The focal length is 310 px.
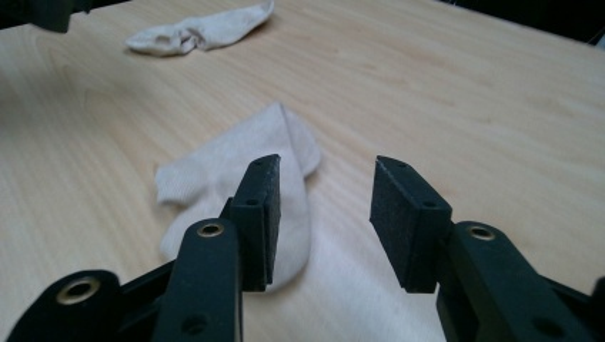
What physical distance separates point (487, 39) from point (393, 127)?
0.229 m

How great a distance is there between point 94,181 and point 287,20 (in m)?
0.296

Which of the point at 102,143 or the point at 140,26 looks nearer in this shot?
the point at 102,143

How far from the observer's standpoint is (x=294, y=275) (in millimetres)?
159

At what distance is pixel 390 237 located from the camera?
0.091 m

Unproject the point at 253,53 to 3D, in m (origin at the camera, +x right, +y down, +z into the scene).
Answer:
(-0.051, -0.124, 0.326)

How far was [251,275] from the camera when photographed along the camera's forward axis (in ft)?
0.256

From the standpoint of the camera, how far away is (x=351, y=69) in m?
0.308

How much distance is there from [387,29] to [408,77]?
4.53 inches

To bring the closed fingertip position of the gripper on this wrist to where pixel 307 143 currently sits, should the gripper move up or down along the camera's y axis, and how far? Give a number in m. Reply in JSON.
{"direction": "up", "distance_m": 0.025}

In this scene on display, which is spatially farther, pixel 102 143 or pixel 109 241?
pixel 102 143

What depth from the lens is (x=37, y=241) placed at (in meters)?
0.169

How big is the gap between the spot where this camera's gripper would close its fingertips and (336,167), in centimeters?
10.3

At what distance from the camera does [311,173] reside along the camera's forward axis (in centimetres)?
20.8

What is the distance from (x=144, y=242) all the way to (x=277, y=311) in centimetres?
8.3

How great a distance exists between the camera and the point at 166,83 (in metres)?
0.281

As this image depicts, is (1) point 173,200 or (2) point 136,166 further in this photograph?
(2) point 136,166

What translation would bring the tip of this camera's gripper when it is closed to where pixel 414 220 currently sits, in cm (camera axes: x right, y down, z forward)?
(1.8, 0.5, -3.7)

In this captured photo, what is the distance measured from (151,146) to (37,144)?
0.270 feet

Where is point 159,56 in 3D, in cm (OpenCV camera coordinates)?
(-14.6, -11.8, 31.6)

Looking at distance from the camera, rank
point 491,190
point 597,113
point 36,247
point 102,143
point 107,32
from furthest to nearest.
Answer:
point 107,32 → point 597,113 → point 102,143 → point 491,190 → point 36,247

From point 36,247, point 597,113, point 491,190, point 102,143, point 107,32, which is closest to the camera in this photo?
point 36,247

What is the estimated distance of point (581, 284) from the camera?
16.0cm

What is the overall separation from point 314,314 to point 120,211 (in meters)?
0.128

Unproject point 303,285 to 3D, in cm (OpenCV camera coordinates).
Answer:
(0.1, 5.8, 15.6)

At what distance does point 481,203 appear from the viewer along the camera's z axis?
0.640ft

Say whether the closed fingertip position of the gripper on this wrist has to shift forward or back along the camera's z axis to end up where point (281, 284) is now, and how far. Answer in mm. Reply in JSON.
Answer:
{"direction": "forward", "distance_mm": 44}
